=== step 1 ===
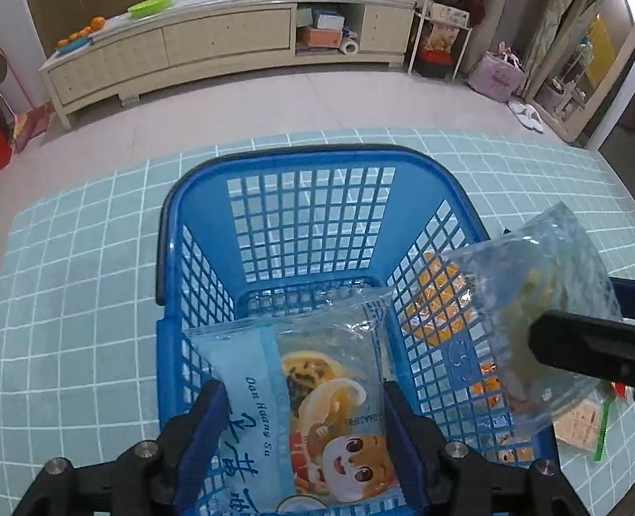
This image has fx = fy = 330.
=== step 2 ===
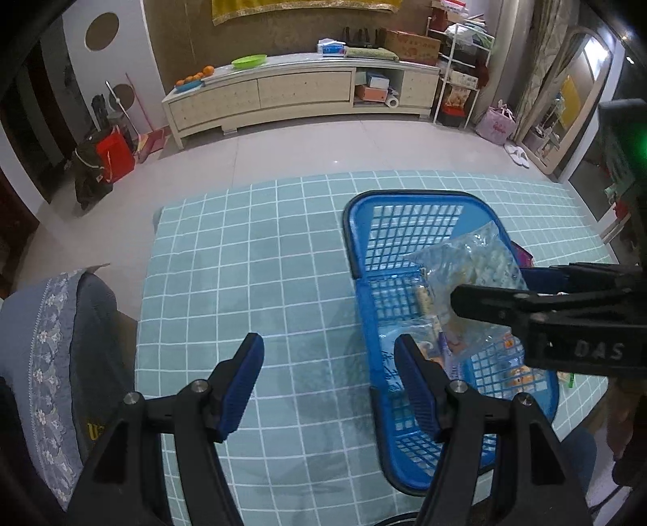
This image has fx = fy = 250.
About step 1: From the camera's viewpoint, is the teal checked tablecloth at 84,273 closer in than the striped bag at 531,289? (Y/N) N
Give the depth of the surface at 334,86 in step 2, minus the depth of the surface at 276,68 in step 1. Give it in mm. -200
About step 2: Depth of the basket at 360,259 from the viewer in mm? 193
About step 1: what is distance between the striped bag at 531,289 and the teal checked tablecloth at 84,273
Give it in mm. 352
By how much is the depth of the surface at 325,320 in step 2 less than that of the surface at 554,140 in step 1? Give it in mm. 1049
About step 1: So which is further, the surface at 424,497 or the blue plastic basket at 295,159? blue plastic basket at 295,159
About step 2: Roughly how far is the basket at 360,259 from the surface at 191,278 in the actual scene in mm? 254
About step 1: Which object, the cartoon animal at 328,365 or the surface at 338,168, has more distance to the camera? surface at 338,168
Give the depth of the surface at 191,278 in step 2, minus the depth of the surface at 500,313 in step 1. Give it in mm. 216
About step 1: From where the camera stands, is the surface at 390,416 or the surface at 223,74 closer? surface at 390,416
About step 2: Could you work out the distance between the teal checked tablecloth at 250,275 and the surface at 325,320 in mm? 117
